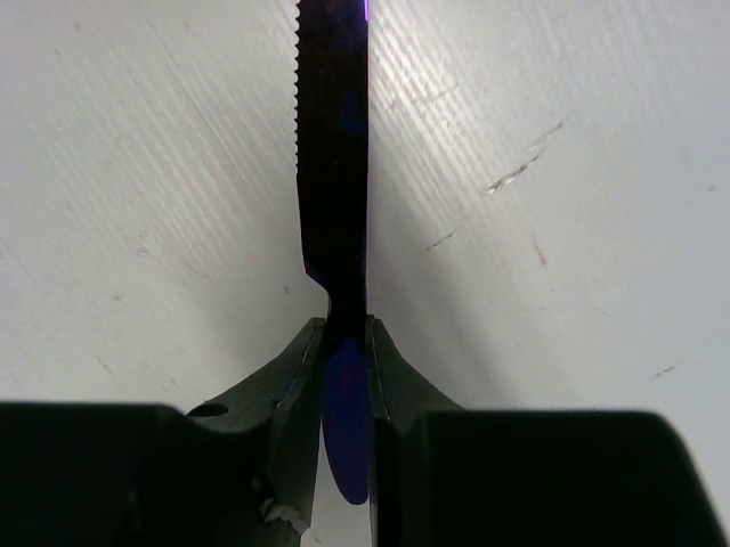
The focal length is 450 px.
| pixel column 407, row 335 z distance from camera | 18 centimetres |
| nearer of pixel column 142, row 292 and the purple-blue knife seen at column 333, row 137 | the purple-blue knife seen at column 333, row 137 |
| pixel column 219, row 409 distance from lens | 7 centimetres |
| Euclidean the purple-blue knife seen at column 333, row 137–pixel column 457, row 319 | 9 centimetres |
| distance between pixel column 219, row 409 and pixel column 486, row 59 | 14 centimetres |
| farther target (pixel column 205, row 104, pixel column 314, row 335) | pixel column 205, row 104 |
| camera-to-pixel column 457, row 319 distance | 18 centimetres |
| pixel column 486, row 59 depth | 15 centimetres |
